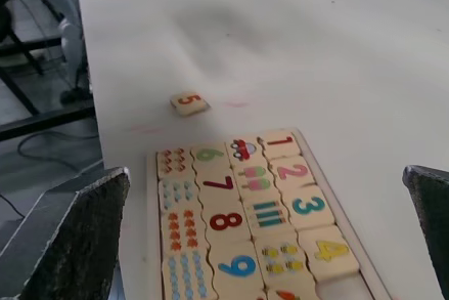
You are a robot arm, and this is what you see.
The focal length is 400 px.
Prompt: Which one is more distant from the lens: the small wooden tile @ (309, 210) or the puzzle board?
Response: the small wooden tile

